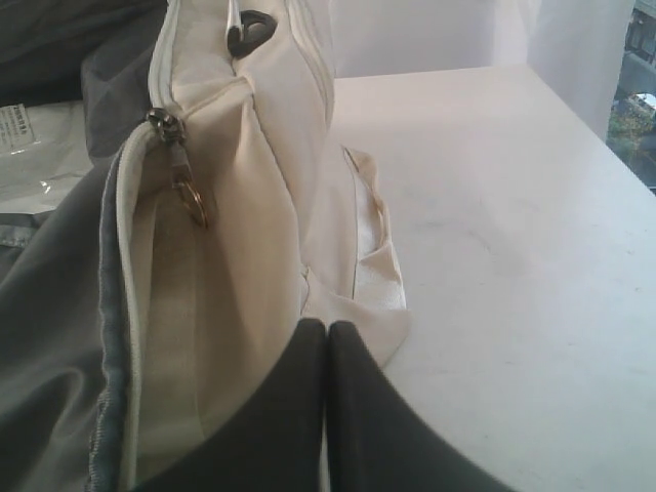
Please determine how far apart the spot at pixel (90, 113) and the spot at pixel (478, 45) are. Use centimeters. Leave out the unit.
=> 63.7
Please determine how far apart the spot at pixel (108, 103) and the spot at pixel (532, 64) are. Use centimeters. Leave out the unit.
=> 66.1
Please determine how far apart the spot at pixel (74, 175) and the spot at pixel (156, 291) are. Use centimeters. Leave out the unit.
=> 17.9
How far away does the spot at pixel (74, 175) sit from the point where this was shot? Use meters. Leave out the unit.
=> 0.382
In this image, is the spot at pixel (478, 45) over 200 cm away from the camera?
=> No.
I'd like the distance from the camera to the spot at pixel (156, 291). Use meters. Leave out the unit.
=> 0.254
